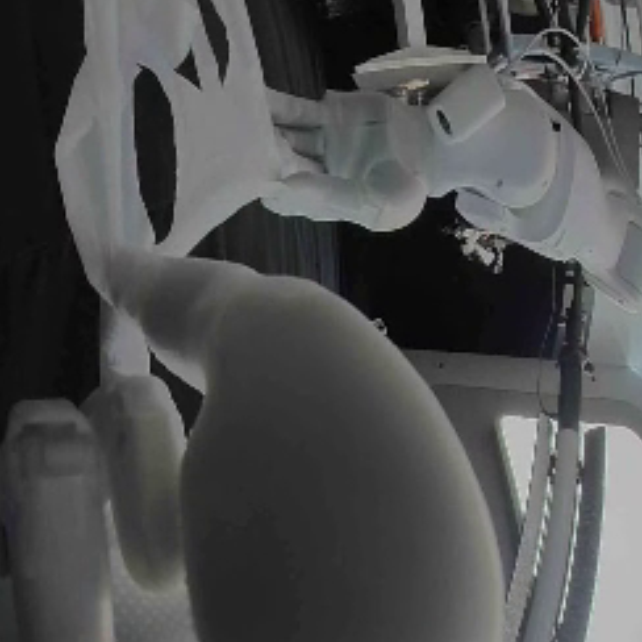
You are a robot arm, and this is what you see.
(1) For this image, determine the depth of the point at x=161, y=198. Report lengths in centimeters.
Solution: The point at x=161, y=198 sits about 66.5 centimeters away.
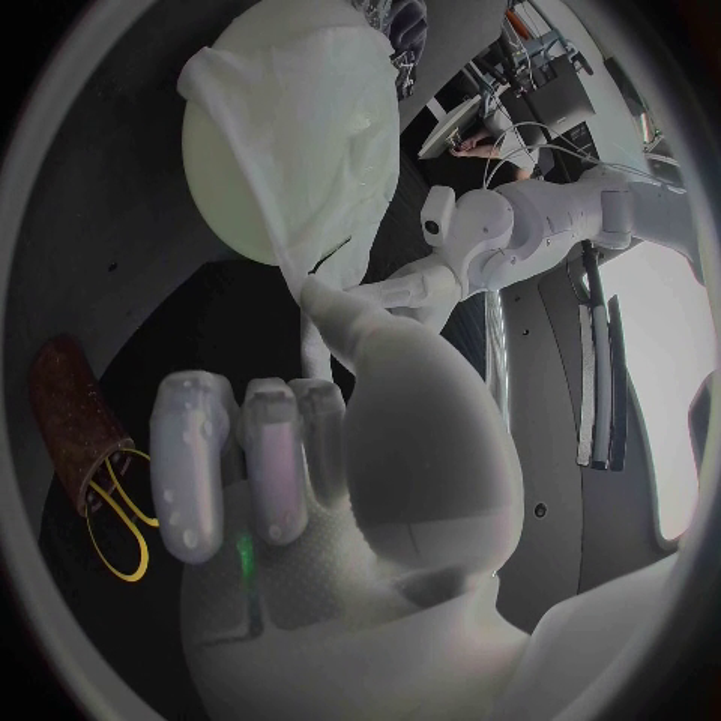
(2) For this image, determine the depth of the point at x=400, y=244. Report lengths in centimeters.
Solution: The point at x=400, y=244 sits about 128.5 centimeters away.
